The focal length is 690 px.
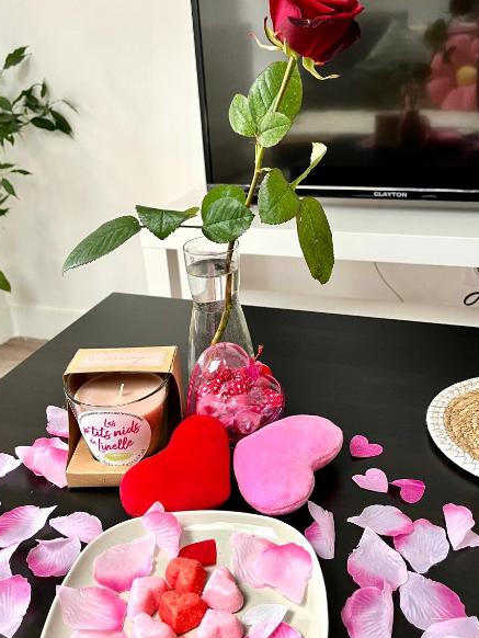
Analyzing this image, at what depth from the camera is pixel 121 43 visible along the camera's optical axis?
215 cm

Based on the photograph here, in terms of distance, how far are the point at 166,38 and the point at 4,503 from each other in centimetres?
170

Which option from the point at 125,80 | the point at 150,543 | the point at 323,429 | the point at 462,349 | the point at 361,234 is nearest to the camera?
the point at 150,543

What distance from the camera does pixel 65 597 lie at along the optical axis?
23.4 inches

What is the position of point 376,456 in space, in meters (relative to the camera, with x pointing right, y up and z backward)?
(0.16, -0.16, -0.80)

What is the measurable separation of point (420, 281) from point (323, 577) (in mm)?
1622

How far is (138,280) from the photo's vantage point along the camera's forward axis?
98.1 inches

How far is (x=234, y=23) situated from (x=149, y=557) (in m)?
1.63

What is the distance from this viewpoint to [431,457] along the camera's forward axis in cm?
79

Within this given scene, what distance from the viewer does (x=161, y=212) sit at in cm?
68

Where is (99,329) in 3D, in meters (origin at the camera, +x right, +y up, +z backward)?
(-0.23, -0.02, -1.15)

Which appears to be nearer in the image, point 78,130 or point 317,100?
point 317,100

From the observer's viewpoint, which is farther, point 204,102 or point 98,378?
point 204,102

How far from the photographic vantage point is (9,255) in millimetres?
2623

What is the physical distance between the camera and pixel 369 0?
5.83 feet

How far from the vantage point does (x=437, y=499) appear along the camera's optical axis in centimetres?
73

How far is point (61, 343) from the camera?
1.11 metres

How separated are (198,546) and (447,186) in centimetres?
151

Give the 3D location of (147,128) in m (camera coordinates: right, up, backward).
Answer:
(-0.30, 0.62, -2.24)

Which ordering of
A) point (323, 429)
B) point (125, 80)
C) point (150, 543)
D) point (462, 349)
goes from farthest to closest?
point (125, 80), point (462, 349), point (323, 429), point (150, 543)

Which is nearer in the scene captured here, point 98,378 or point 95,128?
point 98,378

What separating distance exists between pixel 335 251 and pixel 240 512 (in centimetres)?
122

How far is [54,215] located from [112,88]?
525 mm
